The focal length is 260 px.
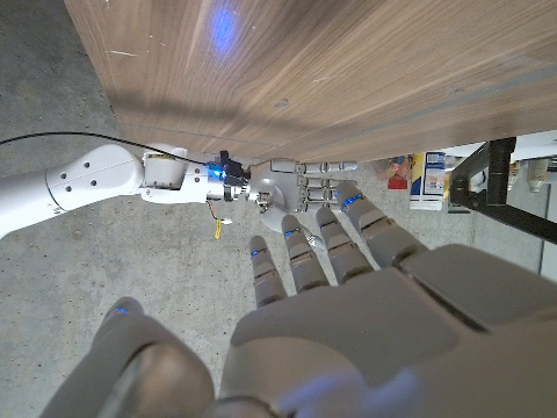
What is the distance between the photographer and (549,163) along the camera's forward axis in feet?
4.317

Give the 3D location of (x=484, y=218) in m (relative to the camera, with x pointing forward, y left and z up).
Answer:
(1.482, -1.082, -0.053)

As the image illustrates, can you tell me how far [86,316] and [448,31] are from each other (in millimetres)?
935

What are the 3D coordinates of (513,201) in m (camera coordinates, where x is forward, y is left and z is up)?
(1.515, -1.246, 0.032)

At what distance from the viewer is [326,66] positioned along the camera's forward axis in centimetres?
30.5

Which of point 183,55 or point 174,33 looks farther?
point 183,55

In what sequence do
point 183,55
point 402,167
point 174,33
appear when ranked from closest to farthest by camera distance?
point 174,33 → point 183,55 → point 402,167

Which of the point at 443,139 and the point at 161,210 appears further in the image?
the point at 161,210

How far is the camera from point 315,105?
0.414 m

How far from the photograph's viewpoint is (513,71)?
0.312 meters

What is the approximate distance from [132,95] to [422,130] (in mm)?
524

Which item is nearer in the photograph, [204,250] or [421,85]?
[421,85]

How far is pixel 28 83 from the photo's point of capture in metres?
0.627

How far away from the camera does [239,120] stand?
497 millimetres

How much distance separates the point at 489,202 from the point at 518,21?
1.594 ft

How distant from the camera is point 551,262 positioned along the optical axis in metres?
1.656

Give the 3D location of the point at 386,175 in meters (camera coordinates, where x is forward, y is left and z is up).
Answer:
(1.085, -0.426, 0.119)

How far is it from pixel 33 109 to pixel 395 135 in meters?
0.900

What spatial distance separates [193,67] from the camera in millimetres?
309

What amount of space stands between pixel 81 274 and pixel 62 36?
23.53 inches

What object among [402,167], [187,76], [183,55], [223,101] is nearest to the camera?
[183,55]

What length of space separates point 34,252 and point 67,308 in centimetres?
16.7

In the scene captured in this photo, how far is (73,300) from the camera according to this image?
26.41 inches
